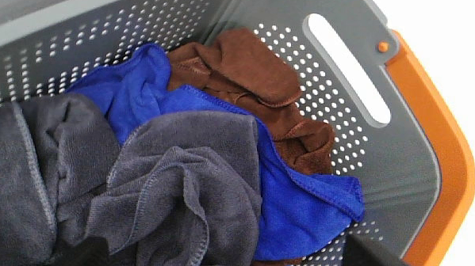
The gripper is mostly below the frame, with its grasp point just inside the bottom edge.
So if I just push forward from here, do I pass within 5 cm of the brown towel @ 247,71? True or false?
true
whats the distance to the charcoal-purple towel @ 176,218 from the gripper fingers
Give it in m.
approx. 0.172 m
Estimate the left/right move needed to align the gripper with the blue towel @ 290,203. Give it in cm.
6.3 cm right
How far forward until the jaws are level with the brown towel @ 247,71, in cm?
approx. 27.6 cm
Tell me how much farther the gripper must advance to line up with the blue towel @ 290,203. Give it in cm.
approx. 21.9 cm
